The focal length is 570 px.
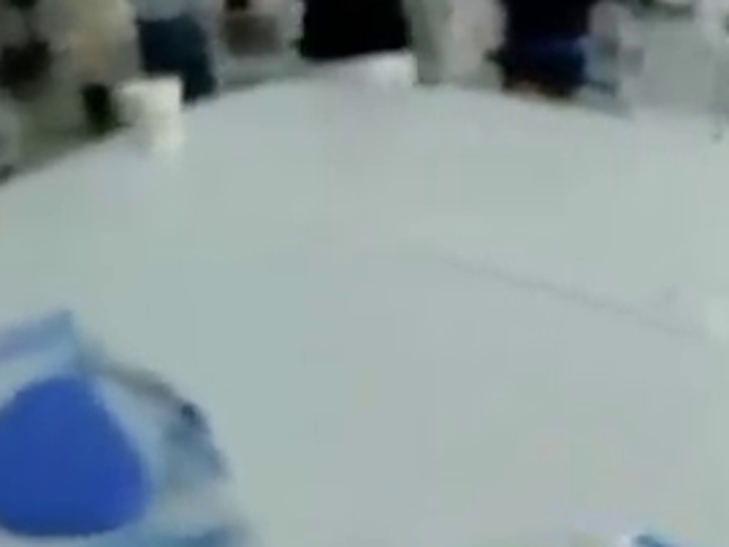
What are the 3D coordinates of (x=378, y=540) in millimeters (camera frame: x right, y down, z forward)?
(9, 97, 196)

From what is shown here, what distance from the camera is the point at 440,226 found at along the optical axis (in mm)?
441

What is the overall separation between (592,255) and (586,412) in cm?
17.4

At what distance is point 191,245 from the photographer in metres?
0.421

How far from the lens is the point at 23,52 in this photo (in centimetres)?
390.4

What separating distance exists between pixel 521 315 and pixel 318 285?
0.417 feet

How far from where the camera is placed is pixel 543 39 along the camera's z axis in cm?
224.3

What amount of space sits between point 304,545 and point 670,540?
150 mm

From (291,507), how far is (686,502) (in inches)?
6.80

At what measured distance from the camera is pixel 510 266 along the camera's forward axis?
15.18 inches

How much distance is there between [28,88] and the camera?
13.112ft

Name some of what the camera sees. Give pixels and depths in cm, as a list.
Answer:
- packet (69, 472): 20.1 cm

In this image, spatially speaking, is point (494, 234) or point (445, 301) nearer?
point (445, 301)

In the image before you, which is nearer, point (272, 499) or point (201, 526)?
point (201, 526)

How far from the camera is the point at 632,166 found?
1.959 feet

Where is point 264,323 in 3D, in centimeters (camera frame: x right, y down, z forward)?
(-5.7, 2.9, 32.3)

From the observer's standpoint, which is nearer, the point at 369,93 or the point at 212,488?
the point at 212,488

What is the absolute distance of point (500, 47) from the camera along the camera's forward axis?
2.501 meters
